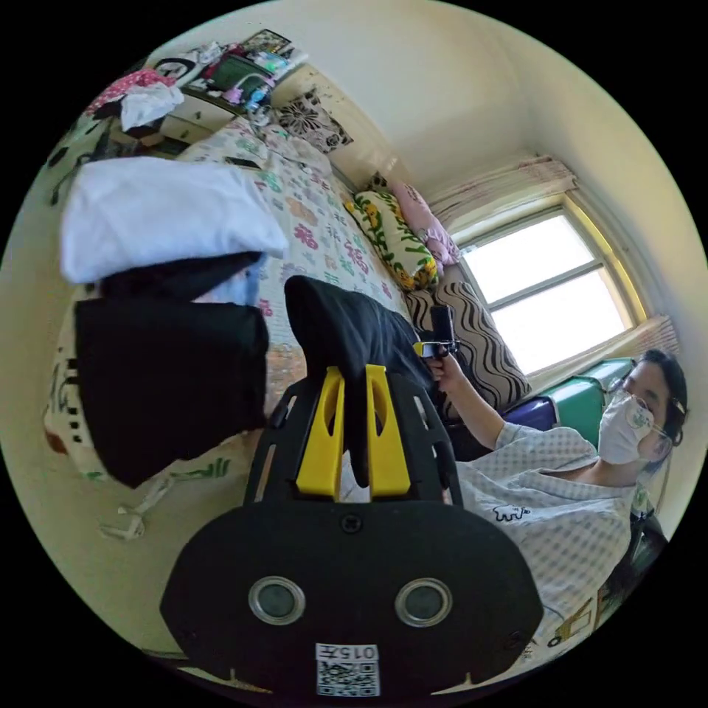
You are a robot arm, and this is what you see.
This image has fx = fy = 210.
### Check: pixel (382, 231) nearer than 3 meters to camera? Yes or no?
yes

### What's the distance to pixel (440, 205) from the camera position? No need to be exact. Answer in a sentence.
The depth is 1.9 meters.

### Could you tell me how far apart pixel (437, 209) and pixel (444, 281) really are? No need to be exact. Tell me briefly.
Estimated: 0.9 meters.

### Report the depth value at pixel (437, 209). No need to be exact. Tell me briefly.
Around 1.9 meters.

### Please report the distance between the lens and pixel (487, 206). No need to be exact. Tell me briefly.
About 1.6 meters.

